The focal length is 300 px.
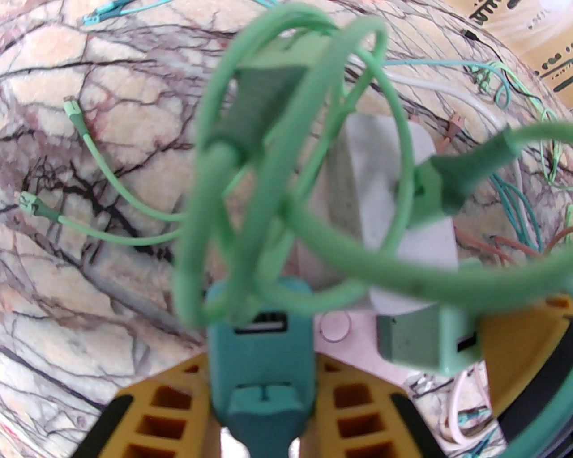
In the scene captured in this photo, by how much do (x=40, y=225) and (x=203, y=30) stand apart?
162mm

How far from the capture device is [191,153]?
0.153m

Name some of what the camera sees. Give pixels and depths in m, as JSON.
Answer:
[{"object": "teal plug", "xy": [262, 353], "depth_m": 0.064}]

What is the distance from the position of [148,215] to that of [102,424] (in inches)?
4.37

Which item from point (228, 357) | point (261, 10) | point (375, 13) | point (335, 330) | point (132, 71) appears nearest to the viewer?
point (228, 357)

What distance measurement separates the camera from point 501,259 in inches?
6.77

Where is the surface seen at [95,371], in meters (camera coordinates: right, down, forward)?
(-0.088, 0.080, 0.124)

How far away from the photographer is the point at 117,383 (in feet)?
0.408

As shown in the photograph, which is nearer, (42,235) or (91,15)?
(42,235)

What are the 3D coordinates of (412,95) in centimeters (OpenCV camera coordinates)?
(11.2, -9.4, 18.6)

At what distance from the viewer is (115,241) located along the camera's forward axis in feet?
0.455

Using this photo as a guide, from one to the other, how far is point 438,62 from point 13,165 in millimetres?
340

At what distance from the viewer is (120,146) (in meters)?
0.148

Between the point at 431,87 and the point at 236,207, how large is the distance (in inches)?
7.28

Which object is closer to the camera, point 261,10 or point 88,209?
point 88,209

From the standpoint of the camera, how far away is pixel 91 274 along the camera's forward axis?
13.4cm

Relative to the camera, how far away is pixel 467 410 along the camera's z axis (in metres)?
0.146

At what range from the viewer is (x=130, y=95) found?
15.4cm
